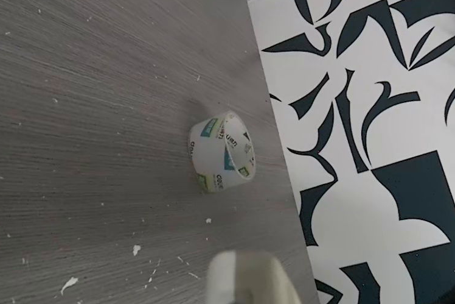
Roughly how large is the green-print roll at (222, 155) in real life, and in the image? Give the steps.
True size: about 7.9 cm
Endpoints: (211, 119), (232, 186)
Size in pixels = sqrt((232 - 211)^2 + (186 - 119)^2) = 70 px
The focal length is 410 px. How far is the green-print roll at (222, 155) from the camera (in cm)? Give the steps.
Depth = focal length * true size / size in pixels = 410 * 7.9 / 70 = 46.3 cm
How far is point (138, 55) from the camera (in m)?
0.441
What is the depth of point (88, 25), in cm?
37.6
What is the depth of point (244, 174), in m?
0.516
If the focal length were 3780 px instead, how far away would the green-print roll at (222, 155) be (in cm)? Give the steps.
Depth = focal length * true size / size in pixels = 3780 * 7.9 / 70 = 426.6 cm
